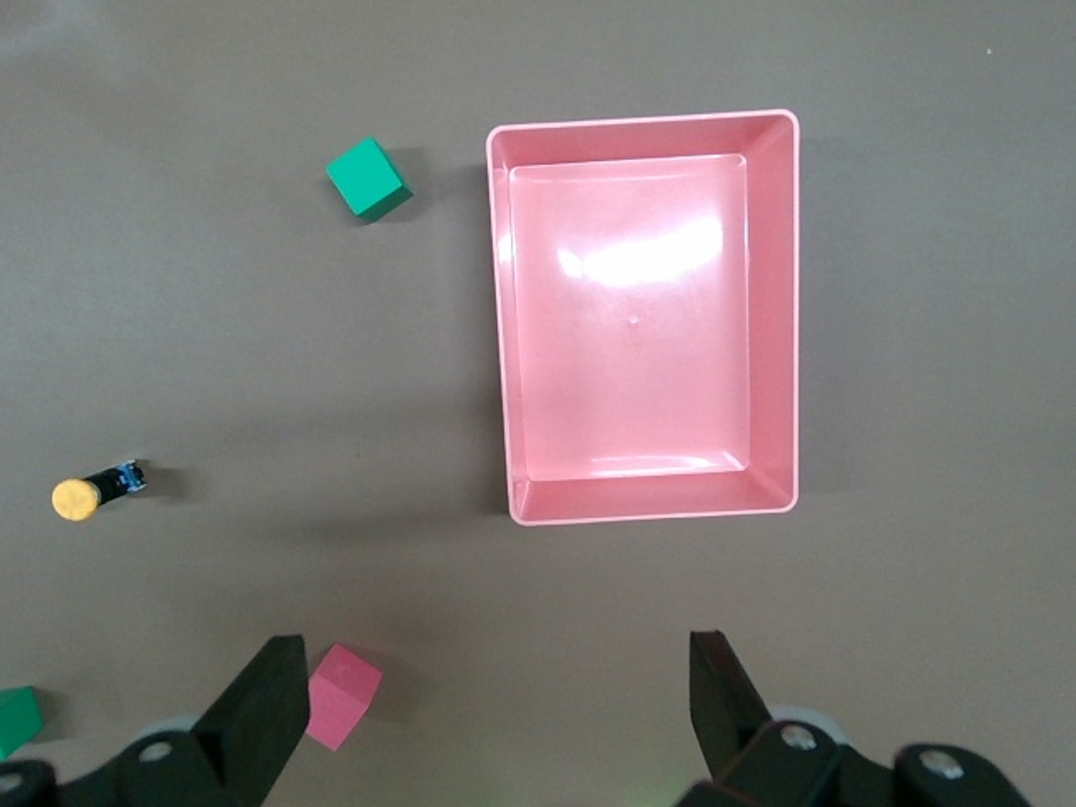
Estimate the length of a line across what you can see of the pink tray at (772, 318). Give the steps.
Real size ≈ 32.6 cm
Edges: (641, 120), (663, 516)
Size in pixels = sqrt((663 - 641)^2 + (516 - 120)^2) = 397 px
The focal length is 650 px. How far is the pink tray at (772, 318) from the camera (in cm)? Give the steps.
Distance = focal length * real size / size in pixels = 650 * 32.6 / 397 = 53.4 cm
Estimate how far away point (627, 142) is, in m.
0.546
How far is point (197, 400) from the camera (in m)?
0.632
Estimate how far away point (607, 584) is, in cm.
65.8
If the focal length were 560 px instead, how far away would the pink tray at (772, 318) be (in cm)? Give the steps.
Distance = focal length * real size / size in pixels = 560 * 32.6 / 397 = 46.0 cm
